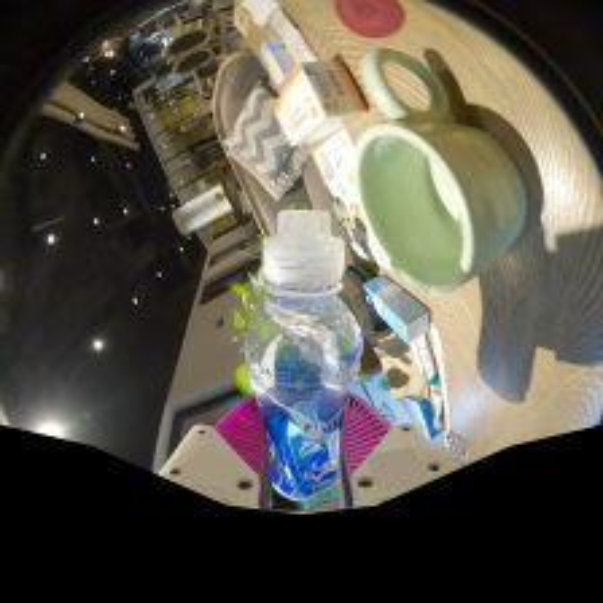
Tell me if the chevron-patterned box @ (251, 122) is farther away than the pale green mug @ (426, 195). yes
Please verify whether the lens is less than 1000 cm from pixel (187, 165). yes
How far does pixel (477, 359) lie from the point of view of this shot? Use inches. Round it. About 8 in from the camera.
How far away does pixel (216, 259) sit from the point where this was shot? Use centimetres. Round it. That's 555 cm.
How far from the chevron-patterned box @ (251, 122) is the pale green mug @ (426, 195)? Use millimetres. Roughly 1064 mm.
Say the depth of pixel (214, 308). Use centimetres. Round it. Depth: 330 cm.
